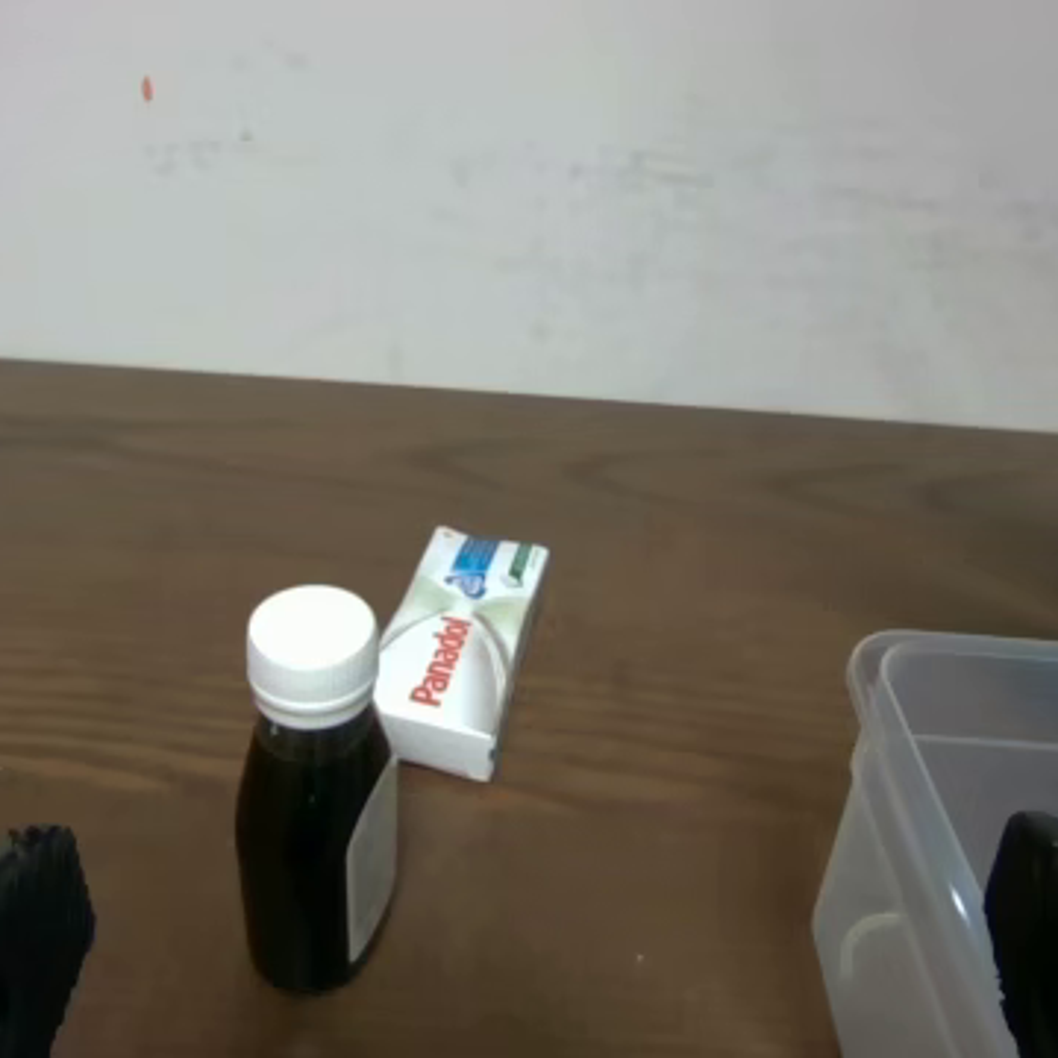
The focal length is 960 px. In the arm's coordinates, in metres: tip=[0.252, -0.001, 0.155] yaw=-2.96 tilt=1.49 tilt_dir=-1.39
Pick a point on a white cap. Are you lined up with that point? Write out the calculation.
White cap: pixel (310, 627)
Spot straight below the gripper: below the image
Gap right in the image ≈ -0.042 m
Gap up in the image ≈ 0.111 m
Image right, in the arm's axes = (cos(yaw), sin(yaw)) = (cos(-2.96), sin(-2.96)) = (-0.984, -0.181)
Image up, in the arm's axes = (-sin(yaw), cos(yaw)) = (0.181, -0.984)
Move = gap right * image right + gap up * image up = -0.042 * (-0.984, -0.181) + 0.111 * (0.181, -0.984) = (0.061, -0.102) m
New position = tip + move = (0.252, -0.001) + (0.061, -0.102) = (0.313, -0.103) m
Distance to move = sqrt(0.061^2 + (-0.102)^2) = 0.119 m
Lined up (within 0.02 m)? 0.119 >= 0.02, so no
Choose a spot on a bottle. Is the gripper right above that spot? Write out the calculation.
Bottle: pixel (315, 806)
Spot straight below the gripper: below the image
Gap right in the image ≈ -0.038 m
Gap up in the image ≈ 0.094 m
Image right, in the arm's axes = (cos(yaw), sin(yaw)) = (cos(-2.96), sin(-2.96)) = (-0.984, -0.181)
Image up, in the arm's axes = (-sin(yaw), cos(yaw)) = (0.181, -0.984)
Move = gap right * image right + gap up * image up = -0.038 * (-0.984, -0.181) + 0.094 * (0.181, -0.984) = (0.054, -0.086) m
New position = tip + move = (0.252, -0.001) + (0.054, -0.086) = (0.306, -0.087) m
Distance to move = sqrt(0.054^2 + (-0.086)^2) = 0.102 m
Lined up (within 0.02 m)? 0.102 >= 0.02, so no
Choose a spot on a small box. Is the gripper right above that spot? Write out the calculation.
Small box: pixel (454, 645)
Spot straight below the gripper: below the image
Gap right in the image ≈ -0.010 m
Gap up in the image ≈ 0.213 m
Image right, in the arm's axes = (cos(yaw), sin(yaw)) = (cos(-2.96), sin(-2.96)) = (-0.984, -0.181)
Image up, in the arm's axes = (-sin(yaw), cos(yaw)) = (0.181, -0.984)
Move = gap right * image right + gap up * image up = -0.010 * (-0.984, -0.181) + 0.213 * (0.181, -0.984) = (0.048, -0.208) m
New position = tip + move = (0.252, -0.001) + (0.048, -0.208) = (0.300, -0.209) m
Distance to move = sqrt(0.048^2 + (-0.208)^2) = 0.213 m
Lined up (within 0.02 m)? 0.213 >= 0.02, so no
